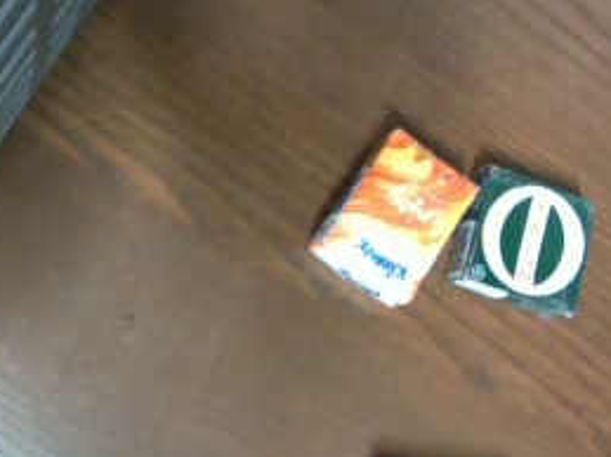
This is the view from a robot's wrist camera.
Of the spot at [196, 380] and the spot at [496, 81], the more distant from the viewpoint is the spot at [496, 81].
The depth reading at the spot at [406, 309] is 16.0 inches.
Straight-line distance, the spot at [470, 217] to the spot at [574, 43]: 5.3 inches.
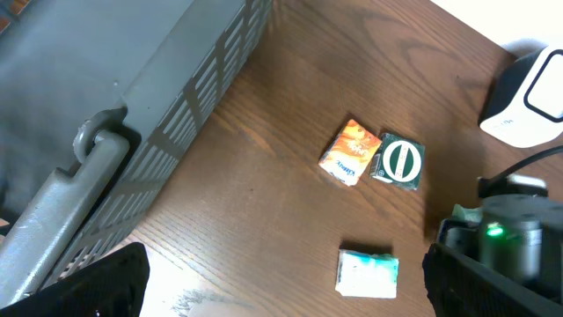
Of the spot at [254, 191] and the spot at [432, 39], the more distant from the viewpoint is the spot at [432, 39].
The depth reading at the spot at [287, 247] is 14.7 inches.
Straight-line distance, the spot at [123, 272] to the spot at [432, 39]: 20.3 inches.
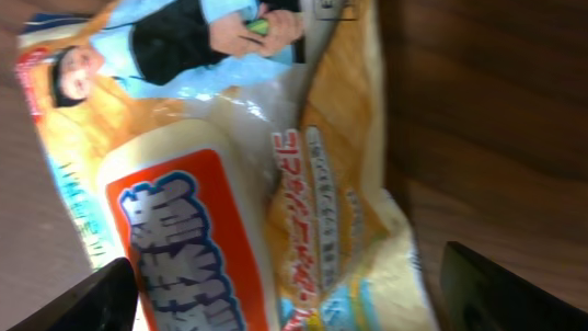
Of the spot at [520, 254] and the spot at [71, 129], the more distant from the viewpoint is the spot at [520, 254].
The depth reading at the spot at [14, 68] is 5.4 inches.
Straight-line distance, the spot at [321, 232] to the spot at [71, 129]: 2.9 inches.
